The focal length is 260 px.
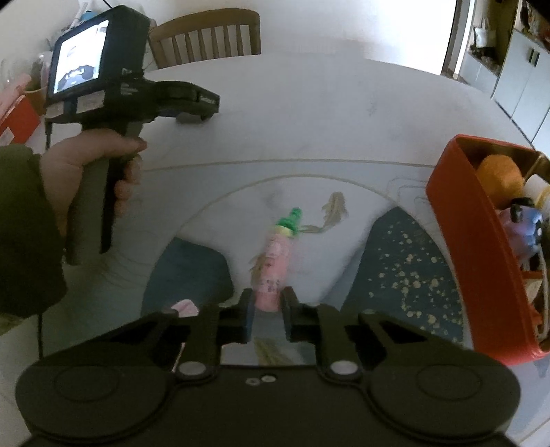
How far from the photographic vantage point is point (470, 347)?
0.443 feet

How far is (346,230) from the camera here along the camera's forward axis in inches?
7.74

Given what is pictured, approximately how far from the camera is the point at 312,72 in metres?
0.351

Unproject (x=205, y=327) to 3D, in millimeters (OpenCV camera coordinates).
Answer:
(-23, 34, 78)

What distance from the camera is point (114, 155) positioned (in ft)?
0.506

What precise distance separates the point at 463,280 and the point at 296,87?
0.308 metres

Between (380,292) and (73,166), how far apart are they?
0.223 meters

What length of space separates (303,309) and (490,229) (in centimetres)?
13.9

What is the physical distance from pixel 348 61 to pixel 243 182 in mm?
336

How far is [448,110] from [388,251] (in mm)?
289

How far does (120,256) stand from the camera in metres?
0.195

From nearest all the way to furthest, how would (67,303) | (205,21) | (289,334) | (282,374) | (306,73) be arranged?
1. (282,374)
2. (289,334)
3. (67,303)
4. (306,73)
5. (205,21)

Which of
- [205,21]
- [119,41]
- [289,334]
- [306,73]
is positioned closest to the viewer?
[289,334]

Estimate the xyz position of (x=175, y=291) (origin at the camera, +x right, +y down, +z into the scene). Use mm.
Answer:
(-74, 50, 176)

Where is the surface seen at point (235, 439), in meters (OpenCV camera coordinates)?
(-0.007, 0.037, 0.033)

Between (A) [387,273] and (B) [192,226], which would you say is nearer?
(A) [387,273]

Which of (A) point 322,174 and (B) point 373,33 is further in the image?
(B) point 373,33

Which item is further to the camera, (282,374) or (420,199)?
(420,199)

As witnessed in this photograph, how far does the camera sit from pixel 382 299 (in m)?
0.164

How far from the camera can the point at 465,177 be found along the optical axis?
6.03 inches

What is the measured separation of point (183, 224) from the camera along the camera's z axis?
0.684 ft

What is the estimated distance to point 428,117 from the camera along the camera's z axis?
0.285 meters

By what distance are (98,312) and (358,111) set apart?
349mm
